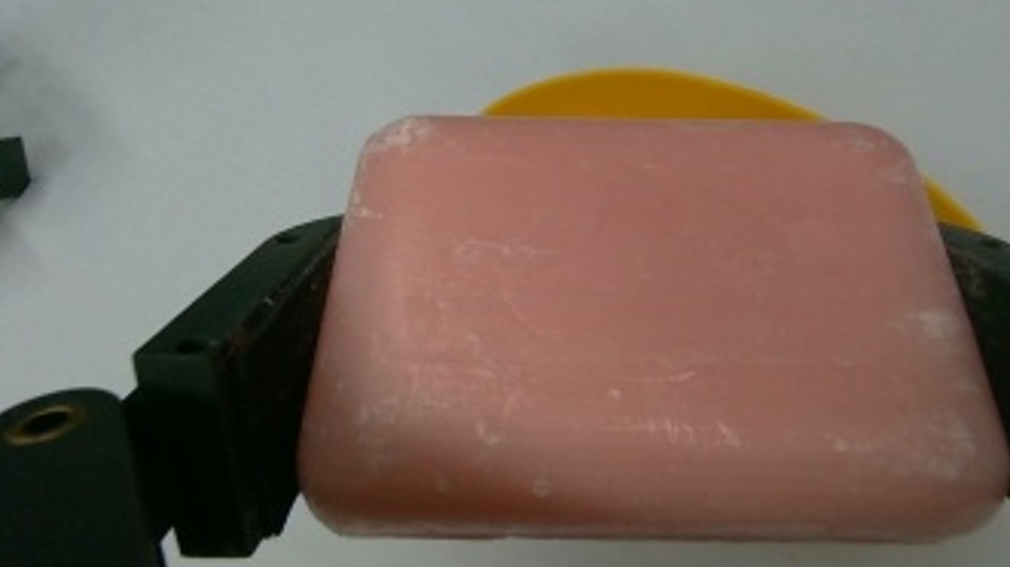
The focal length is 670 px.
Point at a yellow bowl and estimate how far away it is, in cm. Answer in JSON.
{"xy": [614, 92], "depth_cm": 15.8}
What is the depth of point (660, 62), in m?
0.222
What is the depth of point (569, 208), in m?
0.080
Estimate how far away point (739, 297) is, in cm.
7.5
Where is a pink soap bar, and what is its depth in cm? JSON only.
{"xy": [648, 352], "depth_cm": 7.1}
